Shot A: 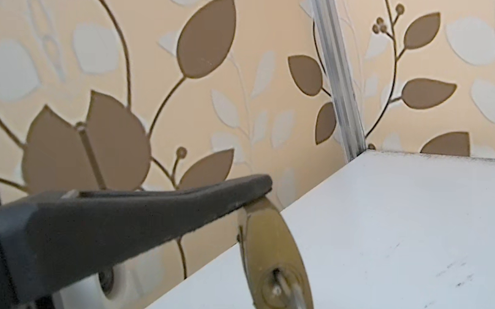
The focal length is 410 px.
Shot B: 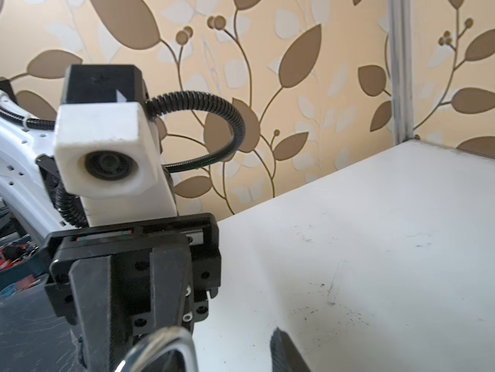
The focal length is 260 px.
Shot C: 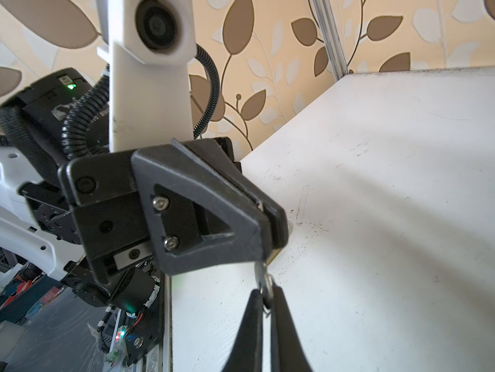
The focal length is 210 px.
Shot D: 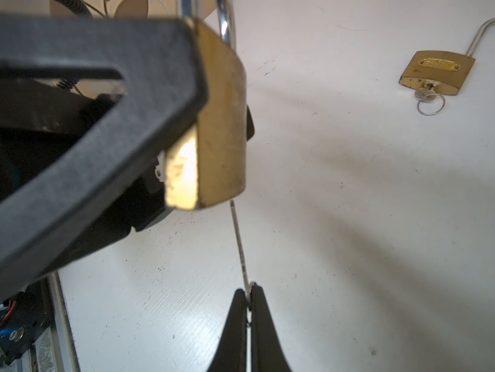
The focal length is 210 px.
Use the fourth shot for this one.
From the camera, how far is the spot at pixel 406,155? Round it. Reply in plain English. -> Close to 21 centimetres.
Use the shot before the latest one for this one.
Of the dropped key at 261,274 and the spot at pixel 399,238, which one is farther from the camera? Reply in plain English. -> My answer is the spot at pixel 399,238.
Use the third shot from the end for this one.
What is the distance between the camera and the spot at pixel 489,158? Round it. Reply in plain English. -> 61 centimetres, roughly.
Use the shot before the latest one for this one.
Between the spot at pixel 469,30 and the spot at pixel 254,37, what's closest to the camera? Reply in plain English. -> That would be the spot at pixel 469,30.
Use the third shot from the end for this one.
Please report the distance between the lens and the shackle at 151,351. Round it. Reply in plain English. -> Around 7 centimetres.
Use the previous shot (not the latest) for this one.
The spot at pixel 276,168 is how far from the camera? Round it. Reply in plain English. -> Roughly 50 centimetres.
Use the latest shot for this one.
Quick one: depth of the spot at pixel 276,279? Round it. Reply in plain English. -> Depth: 20 centimetres.
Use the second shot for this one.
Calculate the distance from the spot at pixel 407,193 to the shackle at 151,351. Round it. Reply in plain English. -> Best guess: 60 centimetres.
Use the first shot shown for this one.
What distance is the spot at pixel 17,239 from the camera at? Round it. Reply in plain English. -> It's roughly 10 centimetres from the lens.
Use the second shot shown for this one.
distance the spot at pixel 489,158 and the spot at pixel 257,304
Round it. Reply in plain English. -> 59 centimetres or so.
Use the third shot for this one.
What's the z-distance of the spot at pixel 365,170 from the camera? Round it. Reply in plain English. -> Looks like 34 centimetres.
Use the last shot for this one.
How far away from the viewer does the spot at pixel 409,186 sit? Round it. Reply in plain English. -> 20 centimetres from the camera.
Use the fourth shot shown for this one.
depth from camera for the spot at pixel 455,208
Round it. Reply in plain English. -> I'd say 18 centimetres.
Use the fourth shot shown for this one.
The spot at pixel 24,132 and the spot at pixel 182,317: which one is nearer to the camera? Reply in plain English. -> It looks like the spot at pixel 24,132 is nearer.
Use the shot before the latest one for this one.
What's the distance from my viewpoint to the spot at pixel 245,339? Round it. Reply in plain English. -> Roughly 7 centimetres from the viewpoint.
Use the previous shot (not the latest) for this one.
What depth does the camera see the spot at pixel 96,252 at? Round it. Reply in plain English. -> 12 centimetres from the camera.
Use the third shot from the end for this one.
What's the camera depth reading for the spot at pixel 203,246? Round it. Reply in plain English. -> Depth: 17 centimetres.
